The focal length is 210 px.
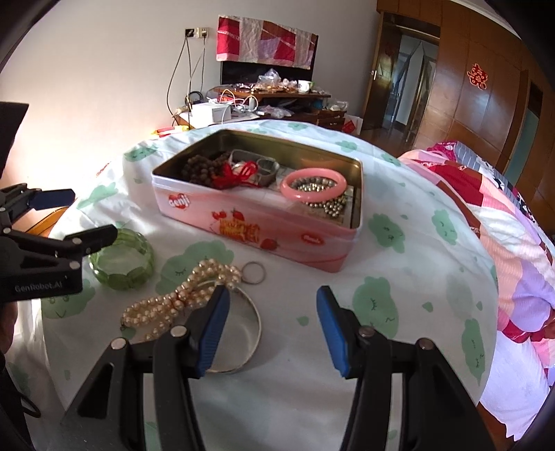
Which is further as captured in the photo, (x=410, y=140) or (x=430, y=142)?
(x=410, y=140)

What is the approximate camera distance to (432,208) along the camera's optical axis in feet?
0.835

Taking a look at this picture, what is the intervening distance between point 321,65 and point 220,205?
227.2 centimetres

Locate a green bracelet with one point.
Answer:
(121, 260)

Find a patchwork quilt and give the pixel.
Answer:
(503,215)

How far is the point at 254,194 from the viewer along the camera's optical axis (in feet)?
0.783

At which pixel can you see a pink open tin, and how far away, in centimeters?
(250, 226), 17.0 centimeters

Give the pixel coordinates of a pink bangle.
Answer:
(314, 186)

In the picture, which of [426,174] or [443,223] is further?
[426,174]

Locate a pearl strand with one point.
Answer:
(180, 298)

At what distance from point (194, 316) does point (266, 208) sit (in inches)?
3.70

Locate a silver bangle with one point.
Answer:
(250, 333)

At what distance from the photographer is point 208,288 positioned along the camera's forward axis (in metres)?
0.139

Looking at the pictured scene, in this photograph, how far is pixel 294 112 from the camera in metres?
1.440

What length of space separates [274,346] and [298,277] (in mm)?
60

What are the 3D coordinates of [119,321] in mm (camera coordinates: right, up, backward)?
(-109, -61, -115)

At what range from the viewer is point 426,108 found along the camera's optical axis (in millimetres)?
1853

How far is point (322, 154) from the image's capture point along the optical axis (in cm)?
25.4

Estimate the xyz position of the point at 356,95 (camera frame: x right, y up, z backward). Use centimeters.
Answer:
(114.3, 189.0, -222.9)

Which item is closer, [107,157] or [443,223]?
[443,223]

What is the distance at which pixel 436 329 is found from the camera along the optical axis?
0.422 feet

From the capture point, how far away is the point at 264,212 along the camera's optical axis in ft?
0.513

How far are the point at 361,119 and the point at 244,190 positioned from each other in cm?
289.7
